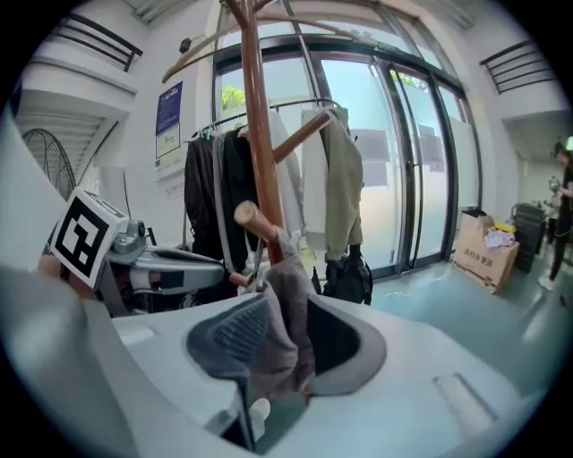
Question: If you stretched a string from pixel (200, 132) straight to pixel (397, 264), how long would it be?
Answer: ~202.0 centimeters

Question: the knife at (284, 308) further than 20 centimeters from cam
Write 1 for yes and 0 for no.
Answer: There isn't a knife in this view.

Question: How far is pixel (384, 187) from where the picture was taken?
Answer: ~105.3 centimeters

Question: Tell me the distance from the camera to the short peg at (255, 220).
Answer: ~9.9 centimeters

